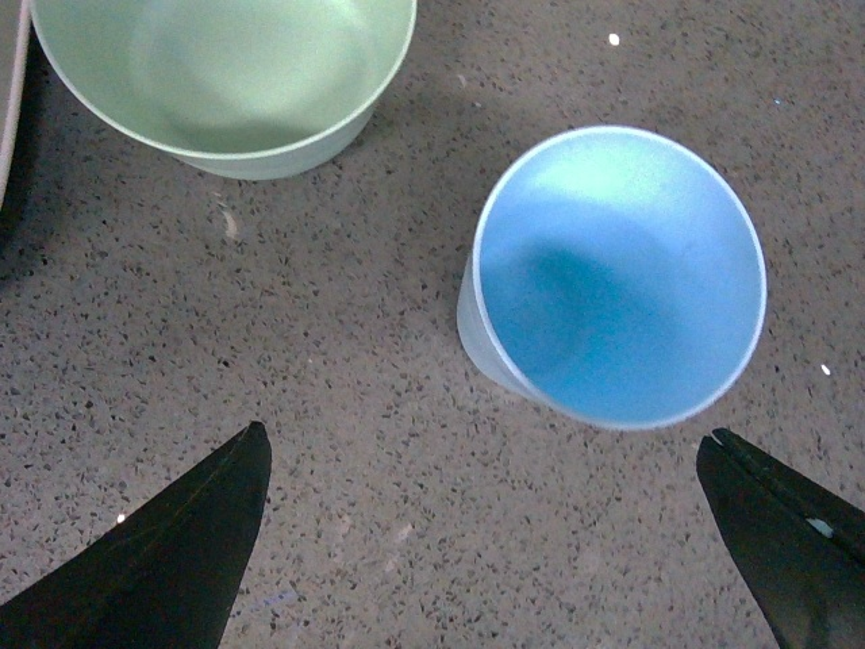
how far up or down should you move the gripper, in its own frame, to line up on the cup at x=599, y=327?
It's 29 mm down in the gripper's frame.
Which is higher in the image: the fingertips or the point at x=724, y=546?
In the image, the fingertips appear higher than the point at x=724, y=546.
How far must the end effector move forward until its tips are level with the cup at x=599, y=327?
Still 97 mm.
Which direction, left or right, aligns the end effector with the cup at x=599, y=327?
Right, that's it.
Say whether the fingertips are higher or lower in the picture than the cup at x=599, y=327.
The fingertips are lower in the picture.
